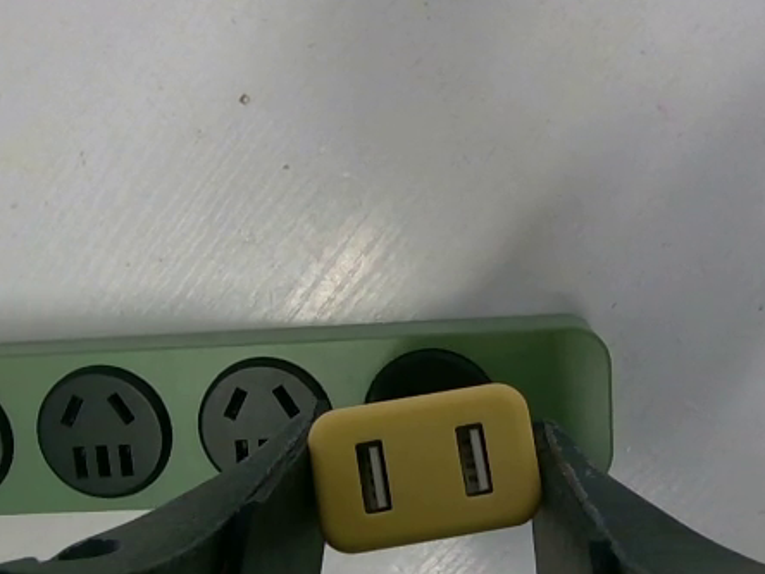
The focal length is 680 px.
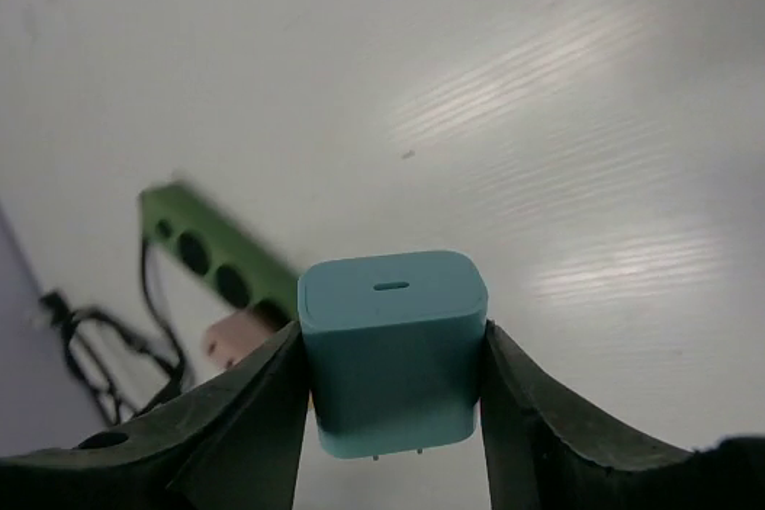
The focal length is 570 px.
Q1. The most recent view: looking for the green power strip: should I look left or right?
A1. left

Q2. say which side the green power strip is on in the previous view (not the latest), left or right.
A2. right

